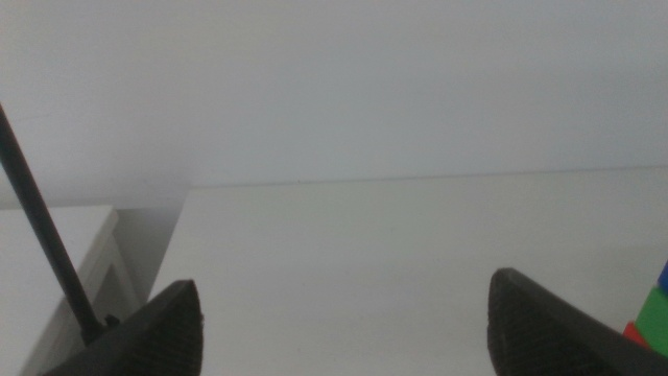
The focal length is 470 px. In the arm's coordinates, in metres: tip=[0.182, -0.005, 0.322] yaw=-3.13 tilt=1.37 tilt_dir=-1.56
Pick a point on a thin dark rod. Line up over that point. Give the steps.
Thin dark rod: at (43, 230)
Where the gripper would land: below the image
Error right in the image ≈ -0.281 m
Error up in the image ≈ 0.270 m
Image right, in the arm's axes = (cos(yaw), sin(yaw)) = (cos(-3.13), sin(-3.13)) = (-1.000, -0.012)
Image up, in the arm's axes = (-sin(yaw), cos(yaw)) = (0.012, -1.000)
Move = error right × image right + error up × image up = -0.281 × (-1.000, -0.012) + 0.270 × (0.012, -1.000) = (0.284, -0.267) m
Target = tip + move = (0.182, -0.005) + (0.284, -0.267) = (0.466, -0.272) m
Length of the move = √(0.284² + (-0.267)²) = 0.390 m
Lined up before moving (within 0.02 m)? 0.390 ≥ 0.02, so no
